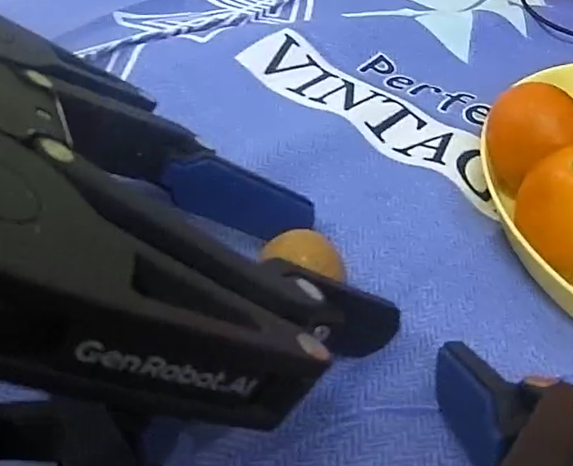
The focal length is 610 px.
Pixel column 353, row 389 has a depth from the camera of 16 cm.
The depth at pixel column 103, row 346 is 9 cm.
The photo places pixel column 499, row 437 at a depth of 9 cm.
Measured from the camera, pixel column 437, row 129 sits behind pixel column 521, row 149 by 5 cm.
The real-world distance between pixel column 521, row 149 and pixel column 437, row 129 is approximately 6 cm.
